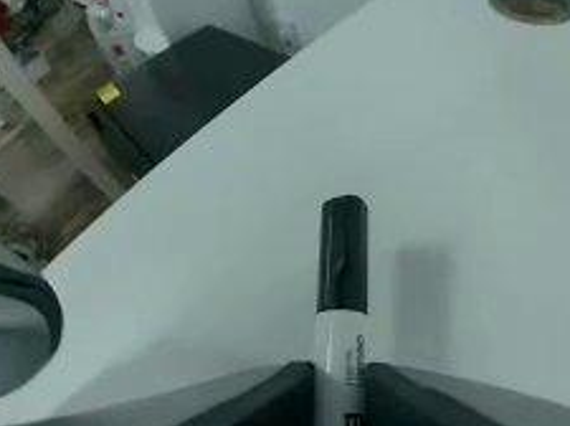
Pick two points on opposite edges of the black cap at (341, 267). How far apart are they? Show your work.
Physical size: about 3.6 cm
Endpoints: (341, 199), (341, 308)
Size in the image = 308 - 199 = 109 px
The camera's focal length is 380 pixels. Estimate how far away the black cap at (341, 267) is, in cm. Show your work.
Depth = focal length * physical size / size in the image = 380 * 3.6 / 109 = 12.6 cm
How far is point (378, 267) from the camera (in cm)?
15.3
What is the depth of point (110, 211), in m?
0.202
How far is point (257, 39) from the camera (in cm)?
114.0
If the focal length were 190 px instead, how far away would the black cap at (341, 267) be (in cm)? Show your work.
Depth = focal length * physical size / size in the image = 190 * 3.6 / 109 = 6.3 cm
